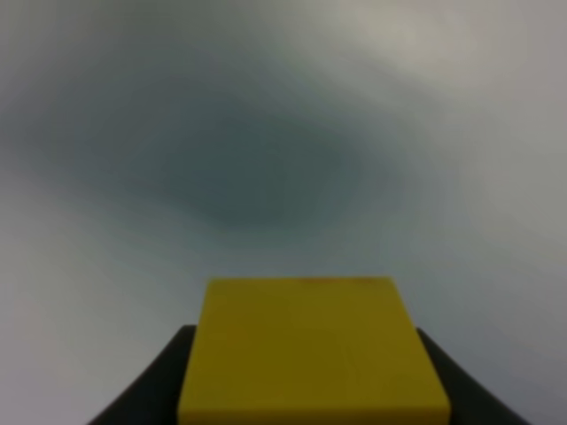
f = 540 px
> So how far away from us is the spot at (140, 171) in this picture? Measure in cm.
20.0 centimeters
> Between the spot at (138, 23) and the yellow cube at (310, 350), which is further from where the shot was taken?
the spot at (138, 23)
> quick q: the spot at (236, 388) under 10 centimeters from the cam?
yep
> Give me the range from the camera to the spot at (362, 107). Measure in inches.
7.5 inches
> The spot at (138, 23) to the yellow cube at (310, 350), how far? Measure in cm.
13.5 centimeters
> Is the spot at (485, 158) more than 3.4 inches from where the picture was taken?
yep
